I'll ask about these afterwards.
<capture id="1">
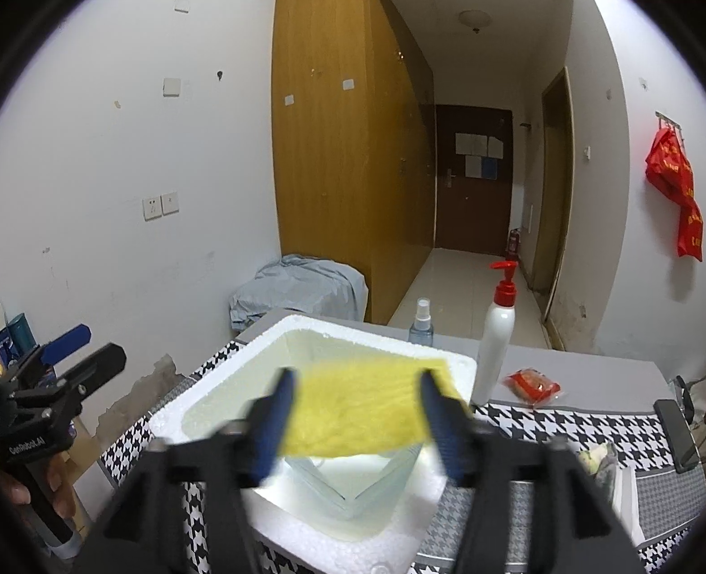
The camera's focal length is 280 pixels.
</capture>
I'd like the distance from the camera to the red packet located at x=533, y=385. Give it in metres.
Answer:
Around 0.32 metres.
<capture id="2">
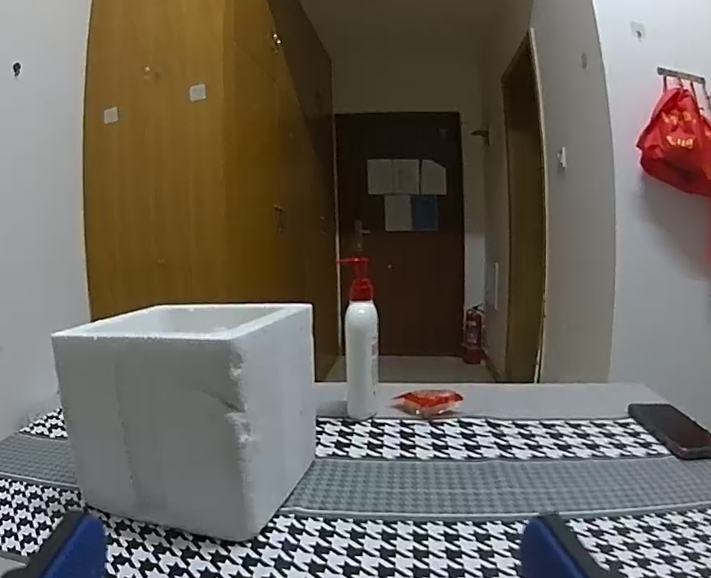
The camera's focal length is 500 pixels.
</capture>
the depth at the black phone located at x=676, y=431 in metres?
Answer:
Around 0.50 metres.
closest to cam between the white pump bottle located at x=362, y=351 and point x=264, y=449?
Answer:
Point x=264, y=449.
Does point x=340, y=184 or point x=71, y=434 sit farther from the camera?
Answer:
Point x=340, y=184.
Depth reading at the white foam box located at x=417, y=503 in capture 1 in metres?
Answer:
Around 0.10 metres.
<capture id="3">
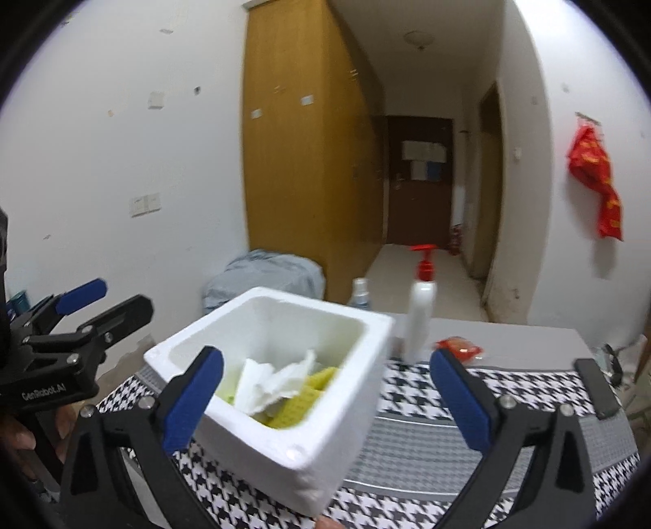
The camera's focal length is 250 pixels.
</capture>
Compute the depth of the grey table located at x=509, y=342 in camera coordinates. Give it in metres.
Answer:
Around 0.40 metres.
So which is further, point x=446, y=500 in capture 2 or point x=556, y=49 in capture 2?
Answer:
Point x=556, y=49 in capture 2.
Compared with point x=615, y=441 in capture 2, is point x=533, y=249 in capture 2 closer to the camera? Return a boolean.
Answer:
False
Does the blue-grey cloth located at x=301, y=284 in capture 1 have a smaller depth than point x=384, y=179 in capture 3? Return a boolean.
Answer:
True
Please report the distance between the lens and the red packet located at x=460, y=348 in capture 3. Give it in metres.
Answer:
Around 0.38 metres.
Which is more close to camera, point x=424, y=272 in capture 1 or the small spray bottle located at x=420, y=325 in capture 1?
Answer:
The small spray bottle located at x=420, y=325 in capture 1.
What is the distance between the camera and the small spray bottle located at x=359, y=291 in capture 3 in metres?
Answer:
Around 0.42 metres.
